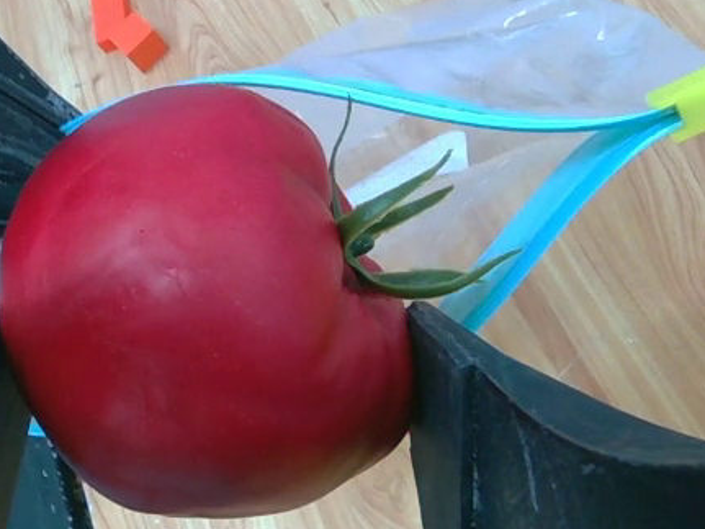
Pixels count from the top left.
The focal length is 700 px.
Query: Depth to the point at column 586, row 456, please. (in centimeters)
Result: 7.0 centimeters.
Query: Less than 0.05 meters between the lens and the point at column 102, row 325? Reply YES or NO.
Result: NO.
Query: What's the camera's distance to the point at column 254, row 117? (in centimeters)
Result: 11.1 centimeters.
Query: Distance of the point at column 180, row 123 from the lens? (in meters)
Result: 0.107 meters.
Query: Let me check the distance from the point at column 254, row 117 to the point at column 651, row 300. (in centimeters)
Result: 29.1 centimeters.
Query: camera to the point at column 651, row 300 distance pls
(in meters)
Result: 0.354 meters.
